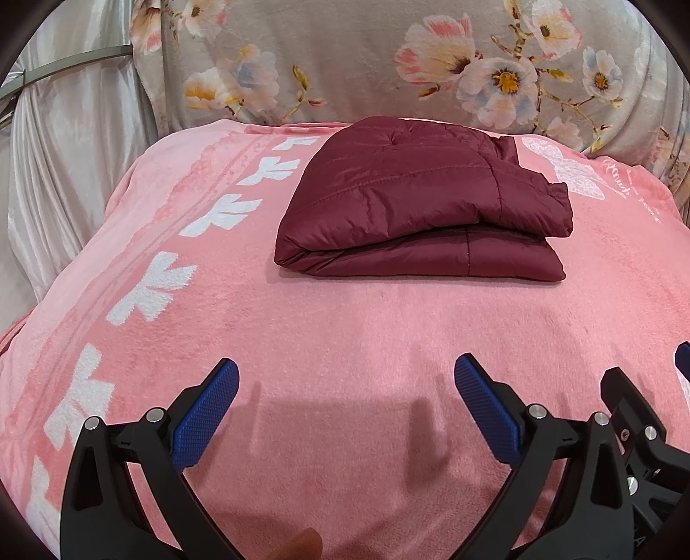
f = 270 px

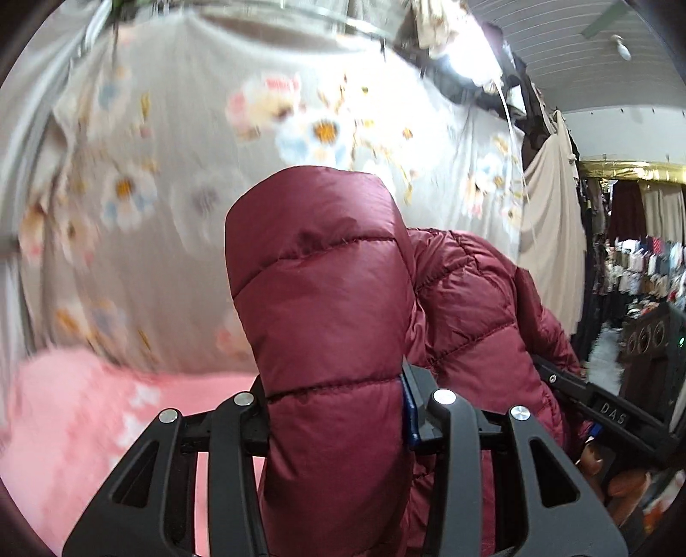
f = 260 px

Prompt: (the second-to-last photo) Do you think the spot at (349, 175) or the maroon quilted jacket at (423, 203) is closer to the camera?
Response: The maroon quilted jacket at (423, 203) is the nearer one.

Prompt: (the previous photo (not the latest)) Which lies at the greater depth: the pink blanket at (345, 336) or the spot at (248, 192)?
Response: It would be the spot at (248, 192).

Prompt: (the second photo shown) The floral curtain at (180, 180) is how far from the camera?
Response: The camera is 18.5 in from the floral curtain at (180, 180).

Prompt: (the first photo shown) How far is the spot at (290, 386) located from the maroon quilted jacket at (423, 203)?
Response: 5.7 in or so.

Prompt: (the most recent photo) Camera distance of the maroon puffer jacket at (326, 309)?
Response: Roughly 3.4 in.

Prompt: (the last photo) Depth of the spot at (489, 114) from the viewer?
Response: About 34.6 in.

